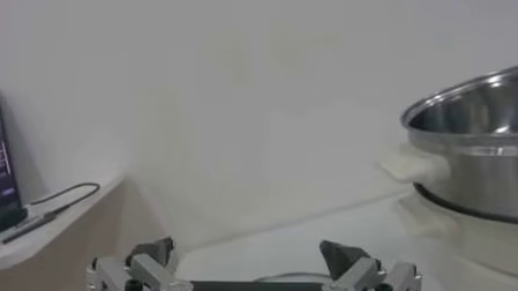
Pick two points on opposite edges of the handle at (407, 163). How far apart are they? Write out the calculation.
Physical size ≈ 6.6 cm
Edge pixels: (378, 163), (448, 163)
Size in pixels = 448 - 378 = 70 px
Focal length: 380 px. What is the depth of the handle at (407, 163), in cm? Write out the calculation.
Distance = focal length · physical size / size in pixels = 380 · 6.6 / 70 = 35.8 cm
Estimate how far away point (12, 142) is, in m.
0.872
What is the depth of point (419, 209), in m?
0.397
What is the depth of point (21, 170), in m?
0.881
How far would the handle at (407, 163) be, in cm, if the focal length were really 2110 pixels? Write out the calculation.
Distance = focal length · physical size / size in pixels = 2110 · 6.6 / 70 = 198.9 cm
